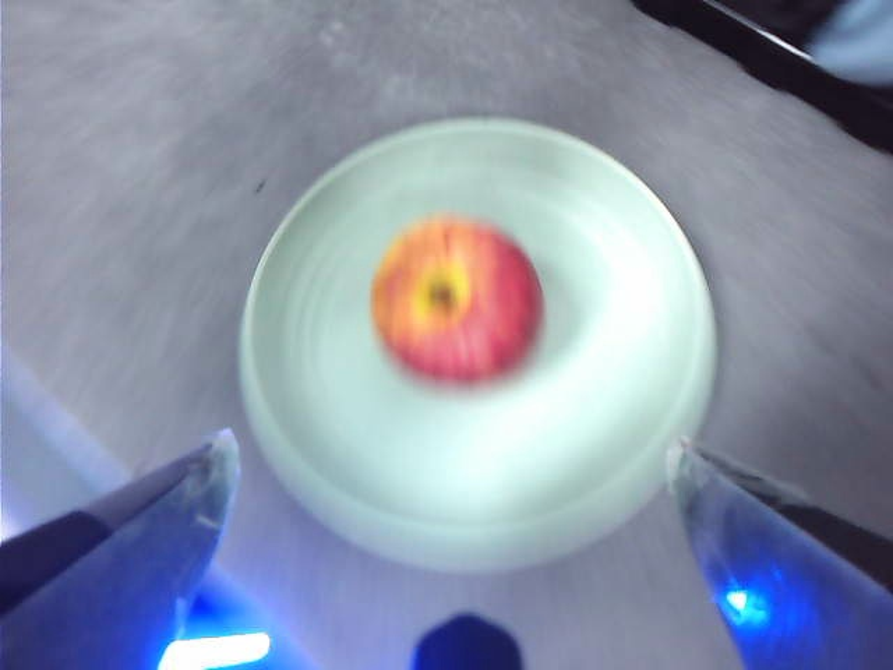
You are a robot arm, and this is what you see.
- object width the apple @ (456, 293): 66 mm.
